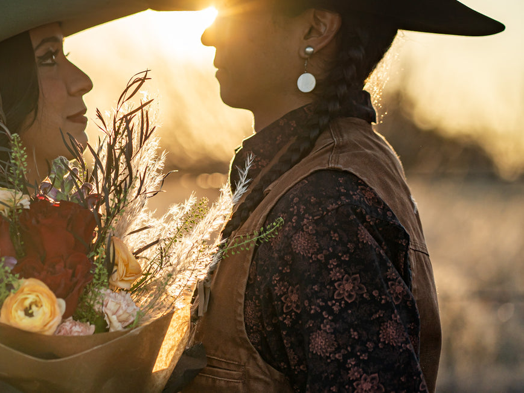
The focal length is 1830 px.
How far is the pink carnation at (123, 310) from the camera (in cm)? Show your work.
Edges: (110, 289), (110, 331)
True span ≈ 4.3 cm
Span in pixels = 331 − 289 = 42 px
Distance from the camera = focal length × true span / span in pixels = 1830 × 4.3 / 42 = 187.4 cm
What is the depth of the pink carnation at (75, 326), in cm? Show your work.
Edges: (57, 327), (95, 327)
True span ≈ 3.8 cm
Span in pixels = 95 − 57 = 38 px
Distance from the camera = focal length × true span / span in pixels = 1830 × 3.8 / 38 = 183.0 cm
